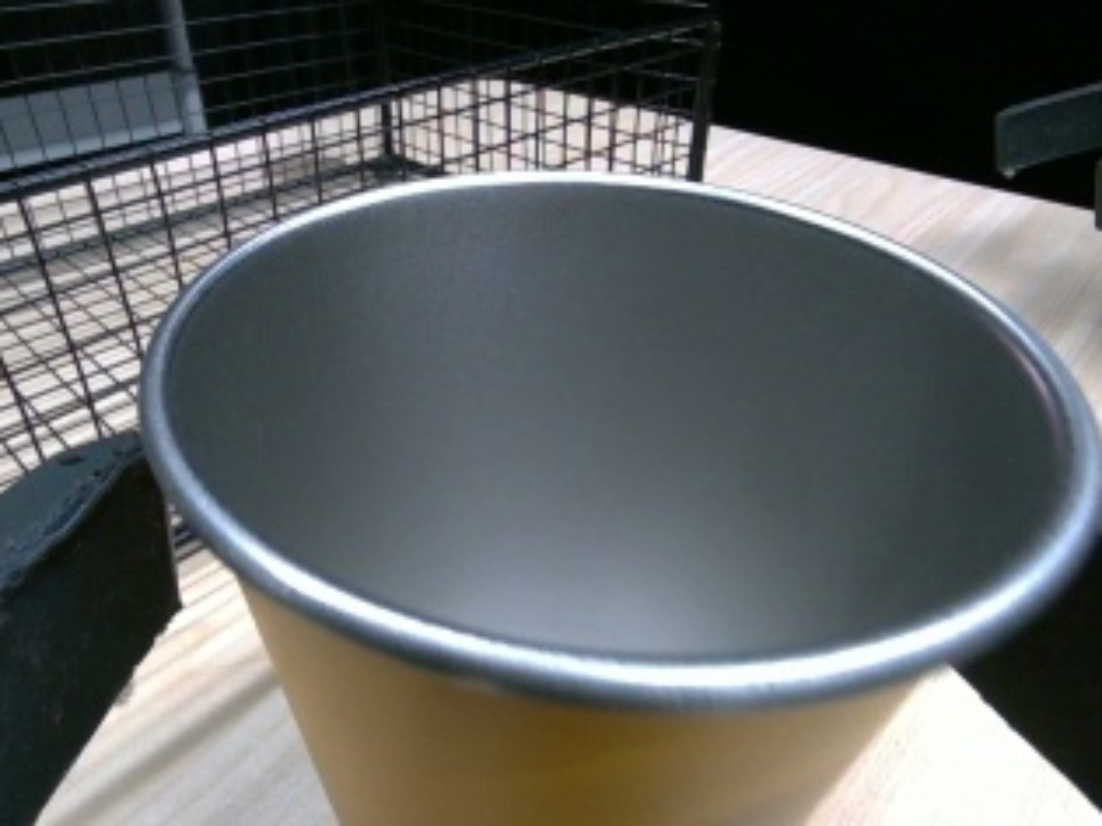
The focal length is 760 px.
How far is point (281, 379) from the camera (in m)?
0.10
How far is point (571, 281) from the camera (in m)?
0.12
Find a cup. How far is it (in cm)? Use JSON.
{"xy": [624, 512], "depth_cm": 12.6}
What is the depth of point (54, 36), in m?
1.87
